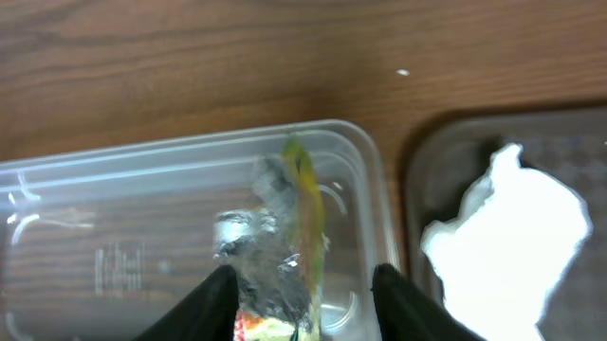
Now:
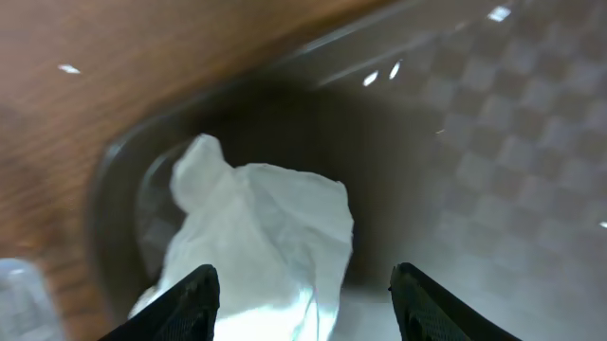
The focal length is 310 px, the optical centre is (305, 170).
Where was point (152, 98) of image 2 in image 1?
[451, 110]
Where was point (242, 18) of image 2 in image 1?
[525, 81]
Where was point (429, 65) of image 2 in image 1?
out of view
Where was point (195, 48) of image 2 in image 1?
[488, 90]
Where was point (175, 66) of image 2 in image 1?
[472, 96]
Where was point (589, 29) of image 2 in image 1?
out of view
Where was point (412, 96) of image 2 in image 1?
out of view
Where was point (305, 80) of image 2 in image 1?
[561, 133]
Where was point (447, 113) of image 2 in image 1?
out of view
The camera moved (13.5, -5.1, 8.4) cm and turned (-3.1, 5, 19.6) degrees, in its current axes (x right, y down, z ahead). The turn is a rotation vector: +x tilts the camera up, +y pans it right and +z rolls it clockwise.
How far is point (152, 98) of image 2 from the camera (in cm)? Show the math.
In image 1: (451, 110)
Lens distortion: small
Without the rotation = (451, 110) rotated by (3.1, -5, -19.6) degrees = (391, 55)
Parallax in x = 391 - 152 = 239 px
Pixels from centre = 391 - 305 = 86 px
Depth = (focal length * move right - pixels from centre * move ahead) / parallax = (310 * 13.5 - 86 * 8.4) / 239 = (4185 - 722.4) / 239 = 3462.6 / 239 = 14.5 cm
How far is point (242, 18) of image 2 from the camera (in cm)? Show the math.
In image 1: (525, 81)
Lens distortion: small
Without the rotation = (525, 81) rotated by (3.1, -5, -19.6) degrees = (448, 5)
Parallax in x = 448 - 242 = 206 px
Pixels from centre = 448 - 305 = 143 px
Depth = (focal length * move right - pixels from centre * move ahead) / parallax = (310 * 13.5 - 143 * 8.4) / 206 = (4185 - 1201.2) / 206 = 2983.8 / 206 = 14.5 cm
